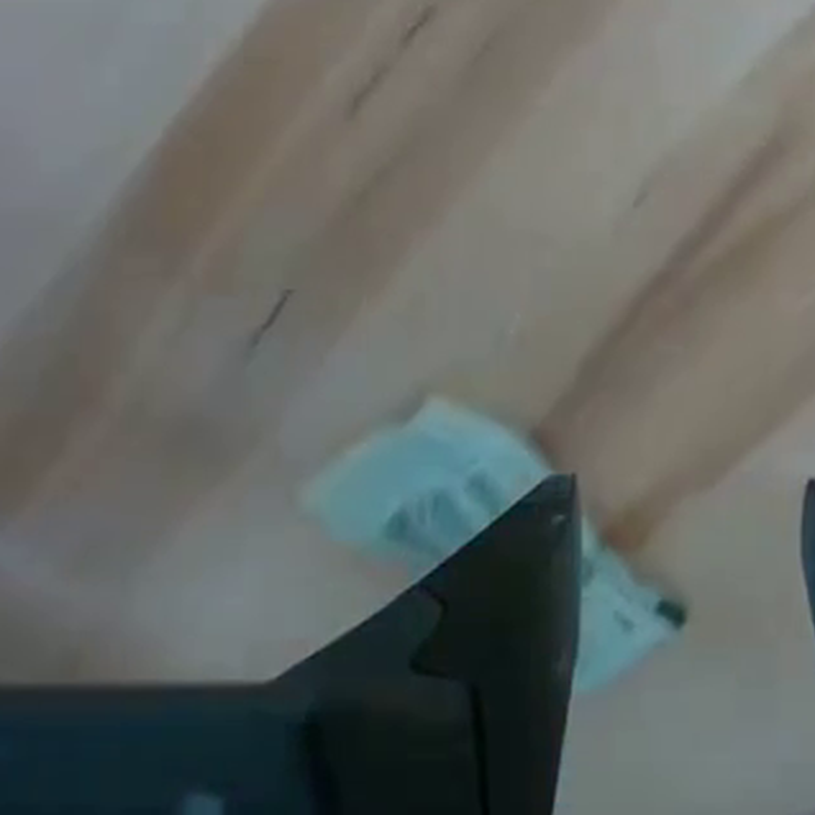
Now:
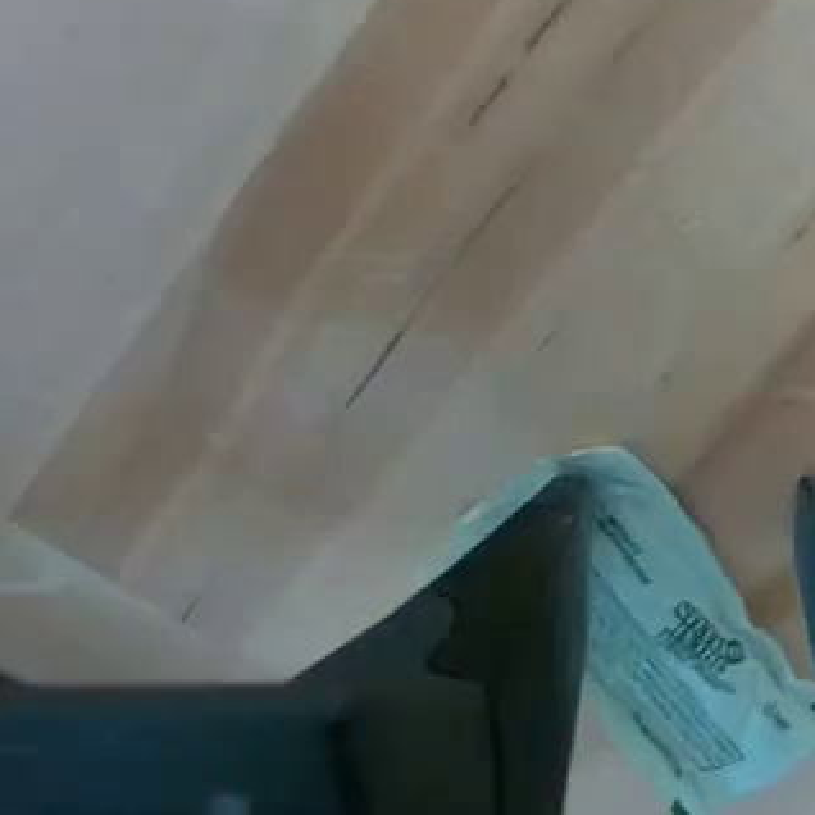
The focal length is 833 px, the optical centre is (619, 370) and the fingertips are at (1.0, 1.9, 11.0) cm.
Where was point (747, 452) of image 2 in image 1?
[593, 401]
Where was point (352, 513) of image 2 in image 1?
[239, 462]
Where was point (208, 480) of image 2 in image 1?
[104, 435]
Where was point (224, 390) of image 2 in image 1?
[119, 352]
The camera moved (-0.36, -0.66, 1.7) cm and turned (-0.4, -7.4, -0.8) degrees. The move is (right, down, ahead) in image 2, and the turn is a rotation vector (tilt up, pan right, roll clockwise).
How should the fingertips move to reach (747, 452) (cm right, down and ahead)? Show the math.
Match in image 1: (593, 401)
Lens distortion: small
Corrected for the turn = (593, 401) rotated by (0.4, 7.4, 0.8) degrees = (700, 396)
Disparity in y = 396 − 452 = -56 px
Pixels from centre = 396 − 370 = 26 px
Depth = (focal length × move down − pixels from centre × move ahead) / disparity = (833 × (-0.66) − 26 × 1.7) / (-56) = (-549.78 − 44.2) / (-56) = -593.98 / (-56) = 10.6 cm
Right of the camera = (x − centre x) × depth / focal length = (747 − 619) × 10.6 / 833 = 1.6 cm
Down from the camera = (y − centre y) × depth / focal length = (452 − 370) × 10.6 / 833 = 1.0 cm
Offset = (right, down, depth) − fingertips = (1.6, 1.0, 10.6) − (1.0, 1.9, 11.0) = (0.6, -0.9, -0.4) cm
Between the fingers? yes
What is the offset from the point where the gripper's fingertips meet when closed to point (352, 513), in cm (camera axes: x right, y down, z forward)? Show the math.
Match in image 1: (239, 462)
Lens distortion: small
Corrected for the turn = (239, 462) rotated by (0.4, 7.4, 0.8) degrees = (361, 448)
Disparity in y = 448 − 513 = -65 px
Pixels from centre = 448 − 370 = 78 px
Depth = (focal length × move down − pixels from centre × move ahead) / disparity = (833 × (-0.66) − 78 × 1.7) / (-65) = (-549.78 − 132.6) / (-65) = -682.38 / (-65) = 10.5 cm
Right of the camera = (x − centre x) × depth / focal length = (352 − 619) × 10.5 / 833 = -3.4 cm
Down from the camera = (y − centre y) × depth / focal length = (513 − 370) × 10.5 / 833 = 1.8 cm
Offset = (right, down, depth) − fingertips = (-3.4, 1.8, 10.5) − (1.0, 1.9, 11.0) = (-4.4, -0.1, -0.5) cm
Between the fingers? maybe
